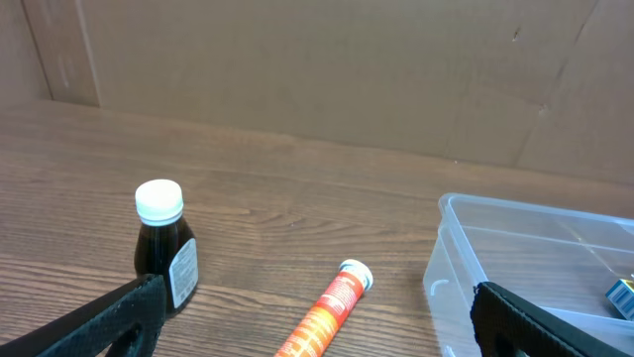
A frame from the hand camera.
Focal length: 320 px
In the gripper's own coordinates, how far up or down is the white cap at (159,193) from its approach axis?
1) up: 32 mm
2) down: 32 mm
2)

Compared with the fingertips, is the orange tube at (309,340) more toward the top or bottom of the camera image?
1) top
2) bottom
2)

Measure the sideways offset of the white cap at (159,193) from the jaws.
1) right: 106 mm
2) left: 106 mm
2)

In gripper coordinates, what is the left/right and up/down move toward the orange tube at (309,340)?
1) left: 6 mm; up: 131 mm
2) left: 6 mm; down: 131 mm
2)

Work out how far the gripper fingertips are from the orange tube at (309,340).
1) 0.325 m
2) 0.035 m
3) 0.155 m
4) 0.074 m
3)

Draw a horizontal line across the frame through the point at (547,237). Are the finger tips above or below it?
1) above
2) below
2)

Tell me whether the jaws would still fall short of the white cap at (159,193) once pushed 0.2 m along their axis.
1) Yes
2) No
2)

